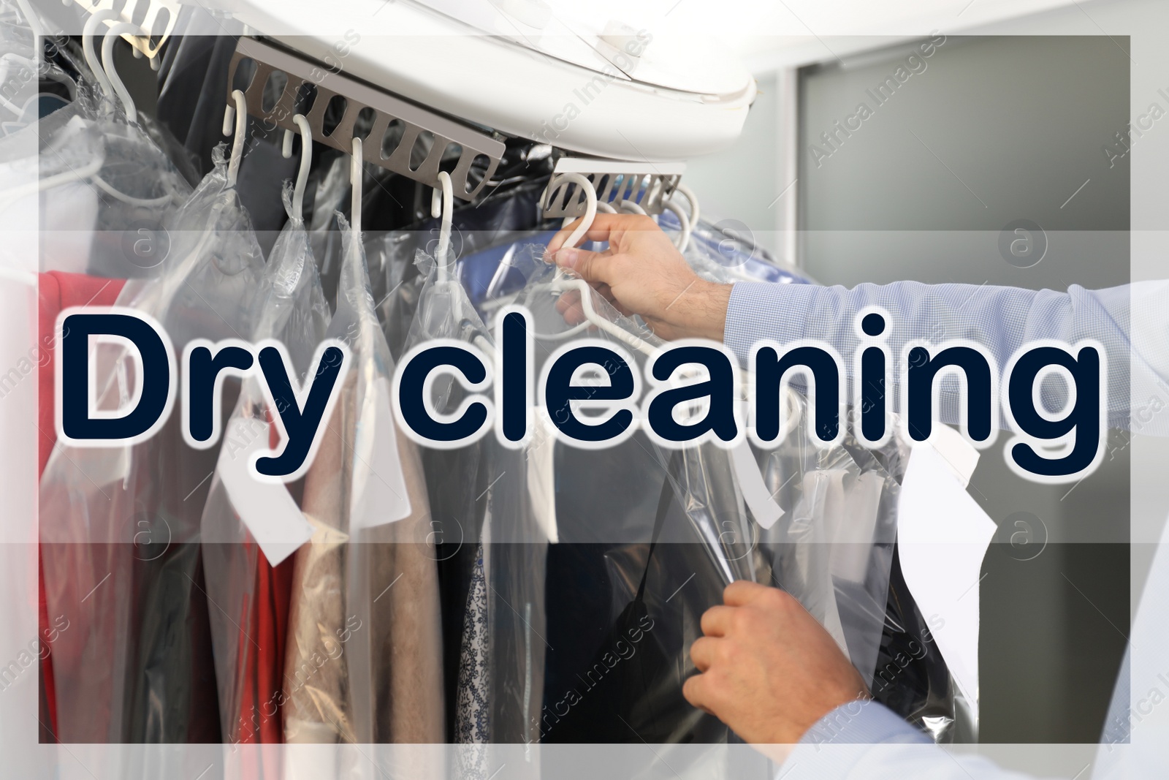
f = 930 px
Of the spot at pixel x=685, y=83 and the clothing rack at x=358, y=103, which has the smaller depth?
The clothing rack at x=358, y=103.

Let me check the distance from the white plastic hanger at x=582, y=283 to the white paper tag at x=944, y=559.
~41.2 cm.

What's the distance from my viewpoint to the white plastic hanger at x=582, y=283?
~90.2 cm.

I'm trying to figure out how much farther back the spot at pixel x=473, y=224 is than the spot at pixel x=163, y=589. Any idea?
~37.0 cm.

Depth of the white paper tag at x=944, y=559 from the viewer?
~79.8 cm.

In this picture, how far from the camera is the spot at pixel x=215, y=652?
~76.5 cm.

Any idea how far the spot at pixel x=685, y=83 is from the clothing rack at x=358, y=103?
~33.7 cm.

